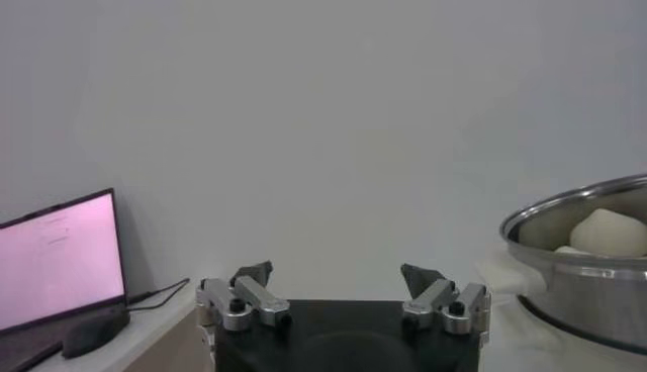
<question>Does point 185,31 appear closer to the camera than point 515,339 in this picture? Reply YES or NO.</question>
<answer>NO.</answer>
<question>Does point 20,305 appear closer to the camera than point 619,66 in this picture? Reply YES or NO.</question>
<answer>NO.</answer>
<question>Looking at this photo, what's the depth of the laptop at 55,258?</question>
<answer>687 millimeters.</answer>
<question>what's the real distance the laptop at 55,258 to point 286,80</question>
<answer>607 millimeters.</answer>
